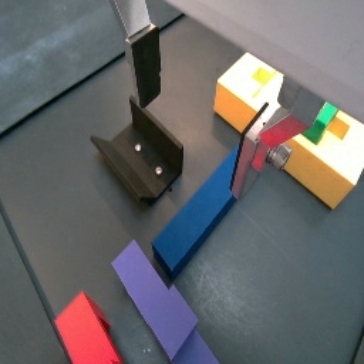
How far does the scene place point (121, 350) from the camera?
0.253 metres

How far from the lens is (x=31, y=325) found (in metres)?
0.248

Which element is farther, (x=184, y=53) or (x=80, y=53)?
(x=184, y=53)

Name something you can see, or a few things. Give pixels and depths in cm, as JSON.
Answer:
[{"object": "dark L-shaped fixture", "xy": [139, 154], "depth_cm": 36.8}]

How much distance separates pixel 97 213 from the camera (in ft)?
1.075

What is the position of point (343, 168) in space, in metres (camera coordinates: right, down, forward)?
(0.223, -0.014, 0.297)

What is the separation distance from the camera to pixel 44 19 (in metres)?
0.415

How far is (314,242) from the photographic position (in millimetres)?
310

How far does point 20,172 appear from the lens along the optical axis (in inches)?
14.14

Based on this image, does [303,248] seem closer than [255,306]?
No

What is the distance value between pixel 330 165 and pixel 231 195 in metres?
0.140

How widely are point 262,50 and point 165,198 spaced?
0.922 feet

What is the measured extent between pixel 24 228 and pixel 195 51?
421 millimetres

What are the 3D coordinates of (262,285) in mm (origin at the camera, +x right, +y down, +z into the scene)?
(109, 100, 285)

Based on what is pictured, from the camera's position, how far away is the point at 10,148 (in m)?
0.381

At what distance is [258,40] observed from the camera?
66 mm

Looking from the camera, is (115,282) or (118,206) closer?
(115,282)

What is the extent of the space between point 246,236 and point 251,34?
0.274 metres
